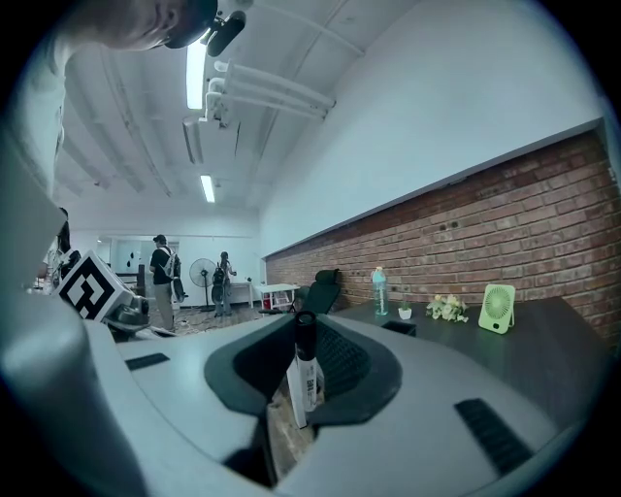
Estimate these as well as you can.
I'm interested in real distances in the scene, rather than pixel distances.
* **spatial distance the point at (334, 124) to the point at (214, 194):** 3746 mm
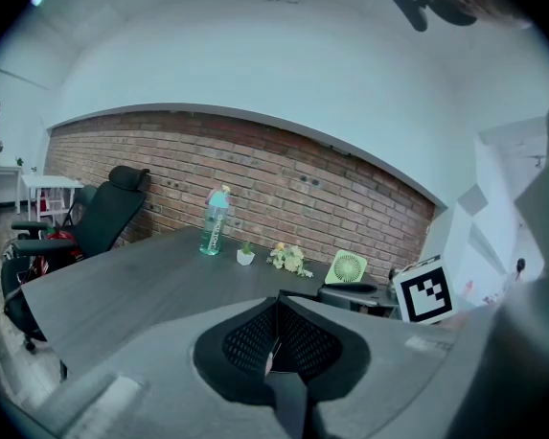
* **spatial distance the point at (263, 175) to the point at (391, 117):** 878 mm
